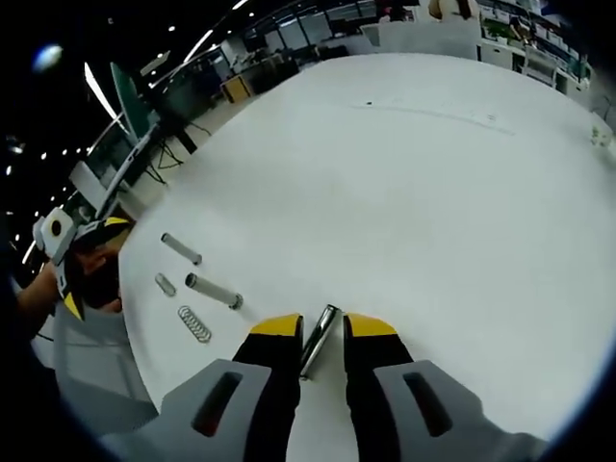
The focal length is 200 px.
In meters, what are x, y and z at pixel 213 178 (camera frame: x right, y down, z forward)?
(-0.194, -0.091, 0.343)

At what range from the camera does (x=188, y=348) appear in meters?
0.156

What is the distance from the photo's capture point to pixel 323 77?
0.539 m

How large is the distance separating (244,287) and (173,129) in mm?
636

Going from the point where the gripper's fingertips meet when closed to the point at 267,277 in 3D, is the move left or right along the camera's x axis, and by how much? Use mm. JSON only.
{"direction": "left", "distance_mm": 49}

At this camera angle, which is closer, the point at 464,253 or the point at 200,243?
the point at 464,253

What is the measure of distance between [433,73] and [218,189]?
1.890 ft

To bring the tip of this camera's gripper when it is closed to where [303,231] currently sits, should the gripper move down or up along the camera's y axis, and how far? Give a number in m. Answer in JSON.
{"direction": "up", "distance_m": 0.057}

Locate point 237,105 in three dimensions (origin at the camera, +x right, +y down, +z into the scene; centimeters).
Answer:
(-187.9, -288.4, 398.3)

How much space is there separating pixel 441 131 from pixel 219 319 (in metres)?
0.339

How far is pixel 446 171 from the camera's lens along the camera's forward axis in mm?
175

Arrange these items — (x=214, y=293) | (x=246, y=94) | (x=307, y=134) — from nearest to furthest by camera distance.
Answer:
(x=214, y=293) → (x=307, y=134) → (x=246, y=94)

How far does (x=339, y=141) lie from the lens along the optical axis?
26.3 centimetres

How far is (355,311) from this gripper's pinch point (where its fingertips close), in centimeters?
2.6

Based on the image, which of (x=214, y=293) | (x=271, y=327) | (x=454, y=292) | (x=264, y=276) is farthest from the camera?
(x=264, y=276)

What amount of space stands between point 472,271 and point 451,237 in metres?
0.034

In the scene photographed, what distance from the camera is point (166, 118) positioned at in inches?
18.10

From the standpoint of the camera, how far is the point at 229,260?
0.679 ft

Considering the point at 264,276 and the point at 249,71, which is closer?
the point at 264,276

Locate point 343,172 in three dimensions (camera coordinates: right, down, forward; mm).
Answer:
(30, -61, 223)

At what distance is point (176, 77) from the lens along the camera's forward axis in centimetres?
333.5

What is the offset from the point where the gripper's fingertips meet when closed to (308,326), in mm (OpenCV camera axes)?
(-10, 13, 14)

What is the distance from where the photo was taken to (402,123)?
245 millimetres

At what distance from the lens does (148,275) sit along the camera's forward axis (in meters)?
0.257

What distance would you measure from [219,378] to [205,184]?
371 millimetres

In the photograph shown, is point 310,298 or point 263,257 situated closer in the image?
point 310,298

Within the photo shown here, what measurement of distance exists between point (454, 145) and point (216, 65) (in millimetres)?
6254
